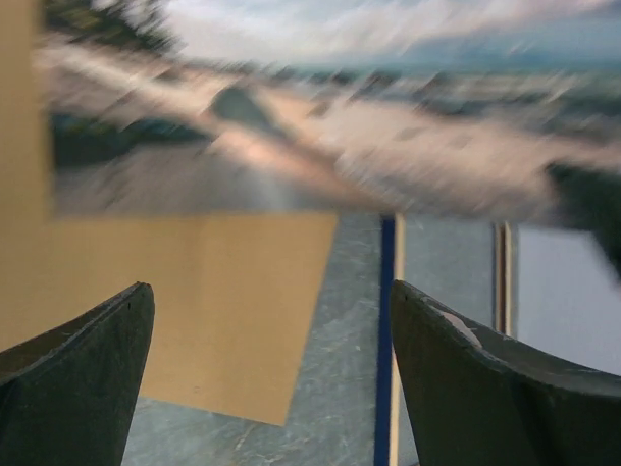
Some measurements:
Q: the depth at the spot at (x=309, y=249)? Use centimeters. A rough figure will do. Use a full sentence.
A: The z-distance from the camera to the spot at (x=309, y=249) is 41 centimeters.
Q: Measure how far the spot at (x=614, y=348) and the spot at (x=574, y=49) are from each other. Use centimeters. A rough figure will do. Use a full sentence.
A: The distance separating the spot at (x=614, y=348) and the spot at (x=574, y=49) is roughly 63 centimeters.
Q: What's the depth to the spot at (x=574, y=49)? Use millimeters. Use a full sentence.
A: In this image, the depth of the spot at (x=574, y=49) is roughly 299 millimeters.
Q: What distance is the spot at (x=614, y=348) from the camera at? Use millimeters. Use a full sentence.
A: From the viewpoint of this photo, the spot at (x=614, y=348) is 746 millimeters away.
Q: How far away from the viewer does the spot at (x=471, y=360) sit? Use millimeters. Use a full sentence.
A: Seen from the camera, the spot at (x=471, y=360) lies at a depth of 89 millimeters.
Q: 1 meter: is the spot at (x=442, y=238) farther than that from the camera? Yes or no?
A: No.
